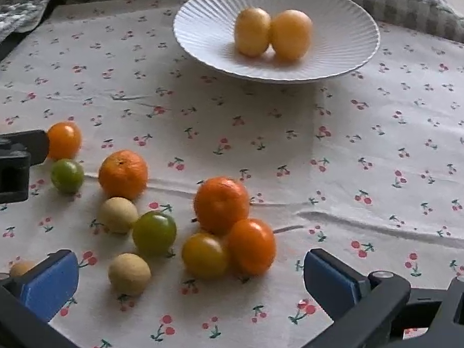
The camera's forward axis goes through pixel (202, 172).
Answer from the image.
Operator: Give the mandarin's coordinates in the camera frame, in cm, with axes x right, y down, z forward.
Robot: (2.0, 2.7, 25.2)
